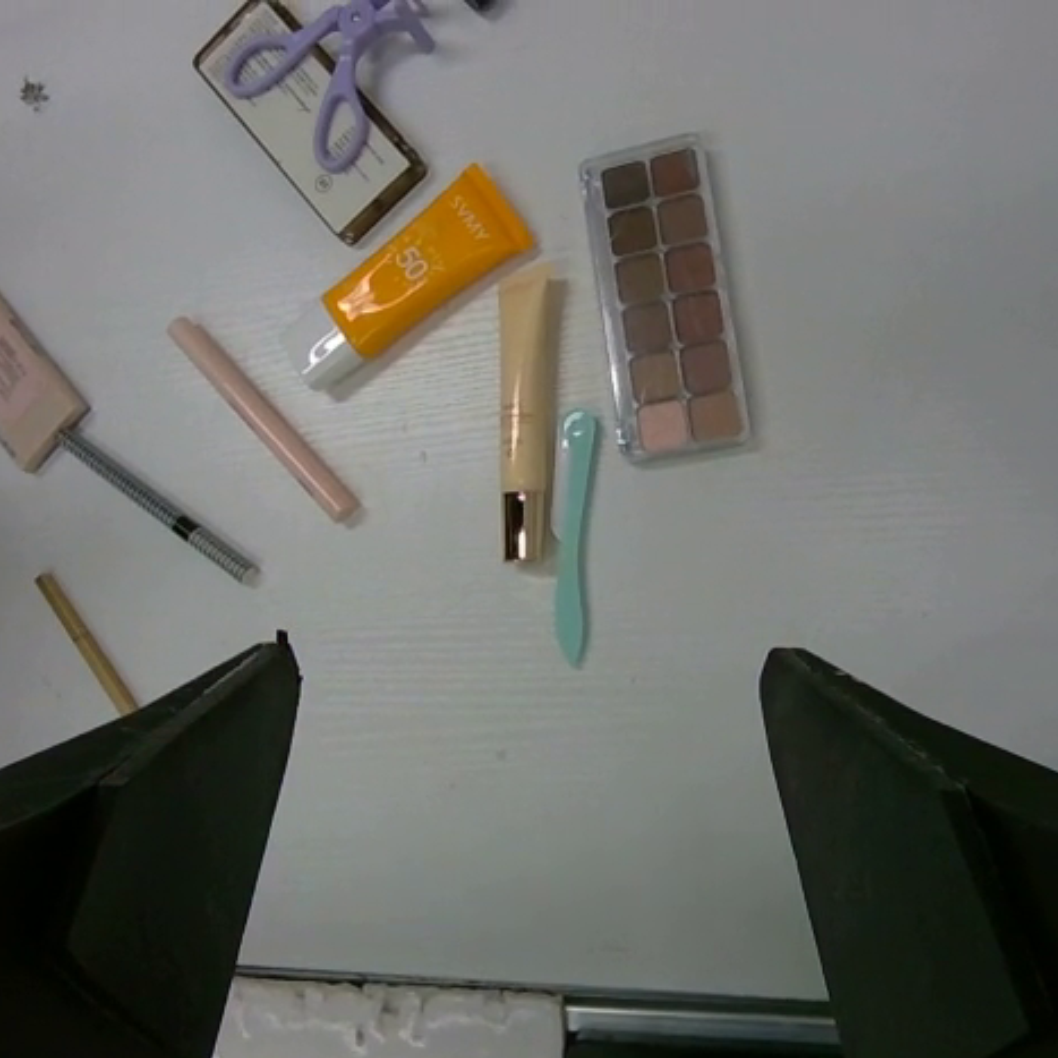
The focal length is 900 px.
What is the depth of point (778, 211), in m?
0.356
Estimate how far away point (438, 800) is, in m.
0.375
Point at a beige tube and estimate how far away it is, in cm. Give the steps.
Pixel: (524, 293)
Opposite edges: (524, 270), (528, 560)
Apparent span = sqrt((528 - 524)^2 + (560 - 270)^2) = 290 px
Physical span: about 12.3 cm
Depth = focal length * physical span / apparent span = 900 * 12.3 / 290 = 38.2 cm
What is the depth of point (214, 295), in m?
0.422
